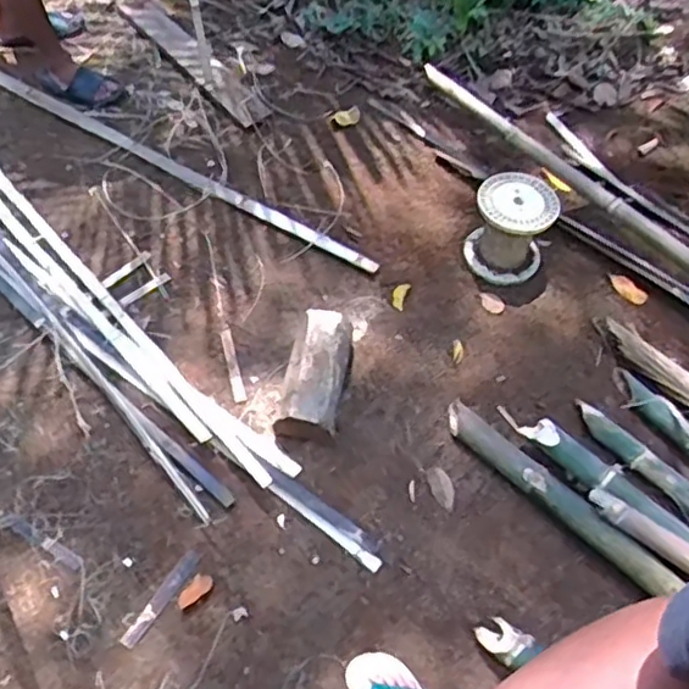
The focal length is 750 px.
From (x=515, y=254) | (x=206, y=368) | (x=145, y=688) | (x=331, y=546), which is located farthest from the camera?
(x=515, y=254)

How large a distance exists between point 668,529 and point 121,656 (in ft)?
3.531

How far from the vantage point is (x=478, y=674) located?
139.0 centimetres

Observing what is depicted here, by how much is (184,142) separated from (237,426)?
932 millimetres

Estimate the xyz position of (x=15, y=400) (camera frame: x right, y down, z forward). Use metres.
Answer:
(-0.745, 0.128, 1.705)

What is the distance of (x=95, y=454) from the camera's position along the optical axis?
1.640 metres

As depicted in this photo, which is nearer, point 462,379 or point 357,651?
point 357,651

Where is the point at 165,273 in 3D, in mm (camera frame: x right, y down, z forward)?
(-454, -178, 1925)

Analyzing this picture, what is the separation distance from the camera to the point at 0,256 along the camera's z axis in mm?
1880

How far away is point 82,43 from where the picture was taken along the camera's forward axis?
2.409 meters

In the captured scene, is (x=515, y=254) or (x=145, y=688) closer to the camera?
(x=145, y=688)

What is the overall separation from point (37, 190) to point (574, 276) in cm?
142.9

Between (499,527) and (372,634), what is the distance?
34.8 centimetres

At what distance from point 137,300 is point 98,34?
1.062m

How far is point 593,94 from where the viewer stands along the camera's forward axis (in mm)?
2440

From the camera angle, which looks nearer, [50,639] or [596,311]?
[50,639]

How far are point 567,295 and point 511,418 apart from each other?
394mm

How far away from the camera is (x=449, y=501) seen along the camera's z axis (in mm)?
1587

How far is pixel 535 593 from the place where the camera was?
58.84 inches

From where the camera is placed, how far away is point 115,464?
1.628m

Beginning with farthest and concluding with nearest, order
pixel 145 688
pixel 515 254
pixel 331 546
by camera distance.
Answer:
pixel 515 254 → pixel 331 546 → pixel 145 688

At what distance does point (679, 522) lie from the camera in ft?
4.813

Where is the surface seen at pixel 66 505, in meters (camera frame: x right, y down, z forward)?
(-0.584, 0.339, 1.570)
